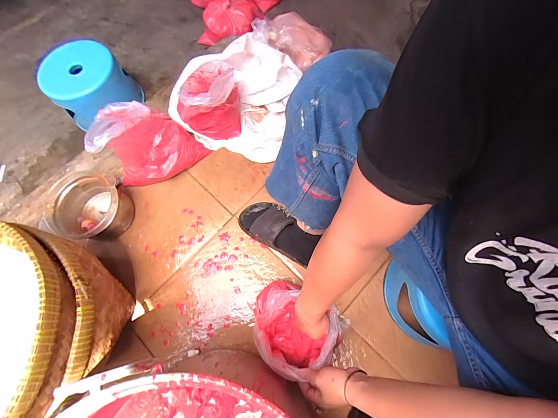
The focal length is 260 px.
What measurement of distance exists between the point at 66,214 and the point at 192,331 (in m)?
0.432

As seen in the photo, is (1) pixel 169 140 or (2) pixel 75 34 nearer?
(1) pixel 169 140

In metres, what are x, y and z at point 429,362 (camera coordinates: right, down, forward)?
(0.339, 0.346, 0.583)

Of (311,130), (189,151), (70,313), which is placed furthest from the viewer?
(189,151)

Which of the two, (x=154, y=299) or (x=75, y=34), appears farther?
(x=75, y=34)

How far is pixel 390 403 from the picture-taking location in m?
0.336

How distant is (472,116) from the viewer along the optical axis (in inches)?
8.51

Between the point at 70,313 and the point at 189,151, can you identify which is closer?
the point at 70,313

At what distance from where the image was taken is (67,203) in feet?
2.182

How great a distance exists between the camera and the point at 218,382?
1.159 ft

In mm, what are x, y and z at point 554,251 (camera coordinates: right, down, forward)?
(206, 32, 193)

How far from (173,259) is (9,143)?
66.3cm

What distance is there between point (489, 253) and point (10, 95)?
1.341 meters

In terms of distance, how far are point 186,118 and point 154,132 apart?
0.096 metres

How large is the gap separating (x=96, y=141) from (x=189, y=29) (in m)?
0.646

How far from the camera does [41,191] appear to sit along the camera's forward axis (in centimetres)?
68.2

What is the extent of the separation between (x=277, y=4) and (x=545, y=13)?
1070 millimetres

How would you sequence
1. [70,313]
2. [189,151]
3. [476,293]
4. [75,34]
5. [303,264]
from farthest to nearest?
[75,34]
[189,151]
[303,264]
[70,313]
[476,293]

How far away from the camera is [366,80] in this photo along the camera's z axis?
0.951 ft

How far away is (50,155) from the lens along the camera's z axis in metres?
0.806

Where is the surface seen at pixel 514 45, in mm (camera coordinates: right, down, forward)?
(173, -120, 189)

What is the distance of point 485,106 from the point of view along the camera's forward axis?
0.210 m

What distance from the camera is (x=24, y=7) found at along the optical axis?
915mm
